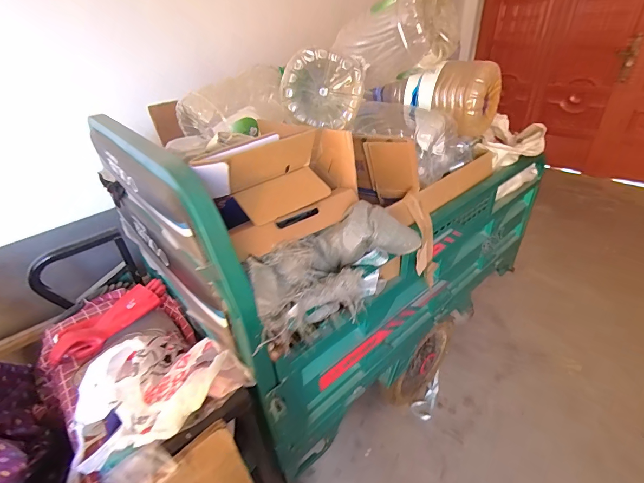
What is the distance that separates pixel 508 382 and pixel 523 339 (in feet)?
1.055

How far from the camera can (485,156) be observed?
4.030ft

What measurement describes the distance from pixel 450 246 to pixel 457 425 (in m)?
0.888

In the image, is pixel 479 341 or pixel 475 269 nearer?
pixel 475 269

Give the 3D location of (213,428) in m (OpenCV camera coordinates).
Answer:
(-0.209, 0.359, 0.656)

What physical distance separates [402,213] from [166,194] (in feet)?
1.900

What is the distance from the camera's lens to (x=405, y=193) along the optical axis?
969 millimetres

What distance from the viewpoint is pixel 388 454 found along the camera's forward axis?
1.416 metres

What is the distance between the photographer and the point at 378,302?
94.4 centimetres

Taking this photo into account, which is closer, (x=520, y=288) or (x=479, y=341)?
(x=479, y=341)

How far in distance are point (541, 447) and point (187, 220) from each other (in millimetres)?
1601

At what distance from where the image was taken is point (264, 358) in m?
0.701

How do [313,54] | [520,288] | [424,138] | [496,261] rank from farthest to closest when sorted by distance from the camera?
[520,288] → [496,261] → [424,138] → [313,54]

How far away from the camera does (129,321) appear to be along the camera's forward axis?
116.9 cm

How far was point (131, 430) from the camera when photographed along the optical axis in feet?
2.135

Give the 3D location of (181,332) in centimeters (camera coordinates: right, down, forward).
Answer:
(-45.9, 29.6, 111.6)

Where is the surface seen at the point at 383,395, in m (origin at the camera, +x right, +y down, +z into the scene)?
(0.283, 0.706, 1.545)

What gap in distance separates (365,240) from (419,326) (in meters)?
0.632

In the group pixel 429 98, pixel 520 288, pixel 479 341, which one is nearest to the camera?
pixel 429 98

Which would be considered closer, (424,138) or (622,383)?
(424,138)

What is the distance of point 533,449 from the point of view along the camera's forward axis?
134.3cm

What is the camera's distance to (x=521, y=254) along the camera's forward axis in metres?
2.454

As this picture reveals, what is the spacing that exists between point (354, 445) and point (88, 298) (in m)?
1.239
